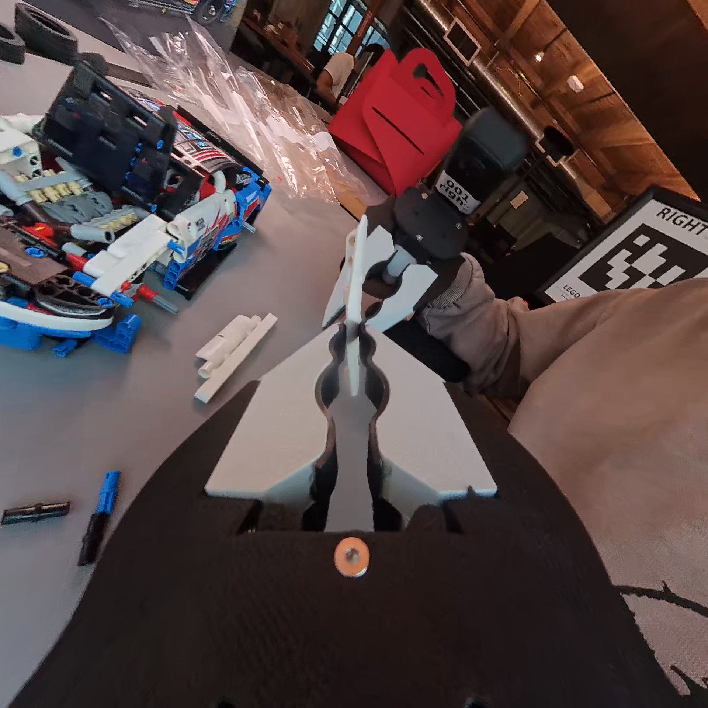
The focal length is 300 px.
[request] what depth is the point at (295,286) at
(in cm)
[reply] 31.4
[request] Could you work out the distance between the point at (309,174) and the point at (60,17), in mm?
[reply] 324
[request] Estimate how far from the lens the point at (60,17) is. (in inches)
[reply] 13.9
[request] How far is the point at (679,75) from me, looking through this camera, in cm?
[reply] 261.0
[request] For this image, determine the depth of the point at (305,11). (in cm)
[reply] 441.8
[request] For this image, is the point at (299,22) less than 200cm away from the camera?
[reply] Nope
